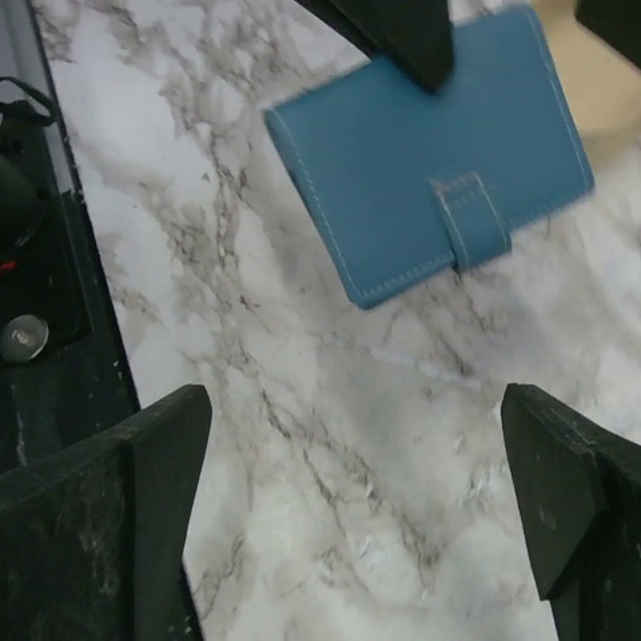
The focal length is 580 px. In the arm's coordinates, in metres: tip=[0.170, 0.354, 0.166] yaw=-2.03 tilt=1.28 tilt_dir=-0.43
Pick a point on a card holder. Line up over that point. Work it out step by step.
Card holder: pixel (423, 170)
Where the gripper would land: (401, 481)
Gap right in the image ≈ 0.021 m
Gap up in the image ≈ 0.087 m
Image right, in the arm's axes = (cos(yaw), sin(yaw)) = (cos(-2.03), sin(-2.03)) = (-0.443, -0.896)
Image up, in the arm's axes = (-sin(yaw), cos(yaw)) = (0.896, -0.443)
Move = gap right × image right + gap up × image up = 0.021 × (-0.443, -0.896) + 0.087 × (0.896, -0.443) = (0.069, -0.057) m
Goal = tip + move = (0.170, 0.354) + (0.069, -0.057) = (0.239, 0.297) m
Length of the move = √(0.069² + (-0.057)²) = 0.089 m
Lined up before the move (within 0.02 m)? 0.089 ≥ 0.02, so no
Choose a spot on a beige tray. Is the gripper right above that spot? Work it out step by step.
Beige tray: pixel (609, 90)
Where the gripper would land: (401, 481)
Gap right in the image ≈ 0.139 m
Gap up in the image ≈ 0.236 m
Image right, in the arm's axes = (cos(yaw), sin(yaw)) = (cos(-2.03), sin(-2.03)) = (-0.443, -0.896)
Image up, in the arm's axes = (-sin(yaw), cos(yaw)) = (0.896, -0.443)
Move = gap right × image right + gap up × image up = 0.139 × (-0.443, -0.896) + 0.236 × (0.896, -0.443) = (0.150, -0.229) m
Goal = tip + move = (0.170, 0.354) + (0.150, -0.229) = (0.320, 0.125) m
Length of the move = √(0.150² + (-0.229)²) = 0.274 m
Lined up (within 0.02 m)? 0.274 ≥ 0.02, so no
